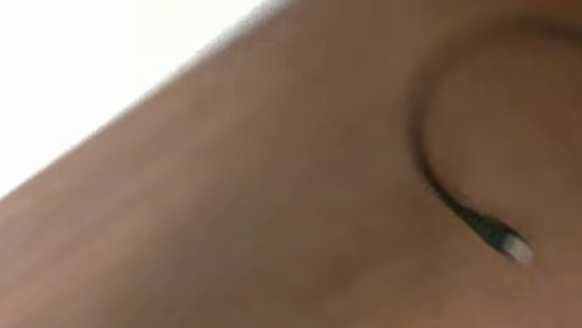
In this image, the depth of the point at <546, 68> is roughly 42.1 cm.
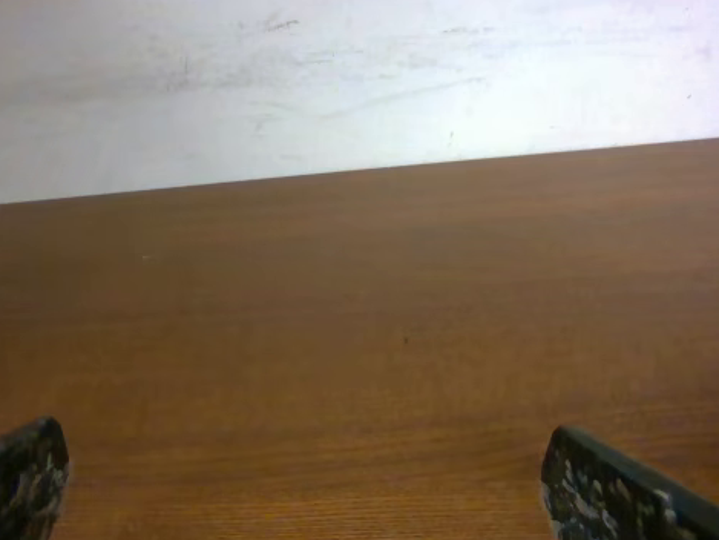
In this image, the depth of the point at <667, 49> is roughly 56.2 cm.
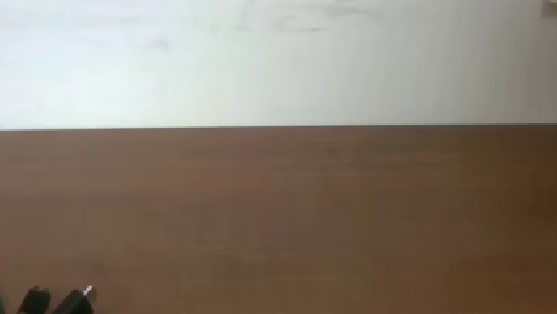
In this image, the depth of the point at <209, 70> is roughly 59.8 cm.
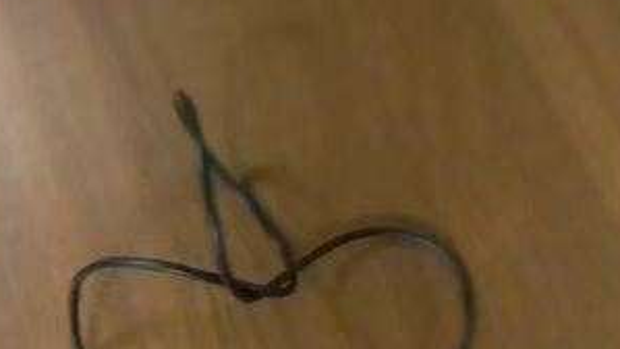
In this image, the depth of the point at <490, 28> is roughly 47.0 cm.
